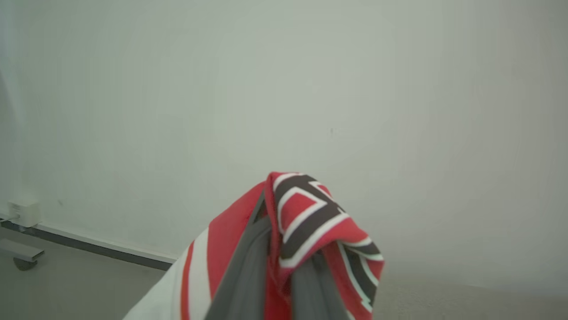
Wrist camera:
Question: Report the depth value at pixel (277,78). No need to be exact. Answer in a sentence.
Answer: The image puts pixel (277,78) at a depth of 58 centimeters.

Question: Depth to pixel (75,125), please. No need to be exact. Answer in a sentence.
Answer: Along the camera's viewing axis, pixel (75,125) is 66 centimeters out.

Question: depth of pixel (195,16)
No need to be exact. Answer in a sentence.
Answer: From where the picture was taken, pixel (195,16) is about 55 centimeters away.

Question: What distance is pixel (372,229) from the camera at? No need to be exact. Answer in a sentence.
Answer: Along the camera's viewing axis, pixel (372,229) is 68 centimeters out.

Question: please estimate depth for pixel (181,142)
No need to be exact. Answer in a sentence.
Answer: Pixel (181,142) sits 65 centimeters from the camera.

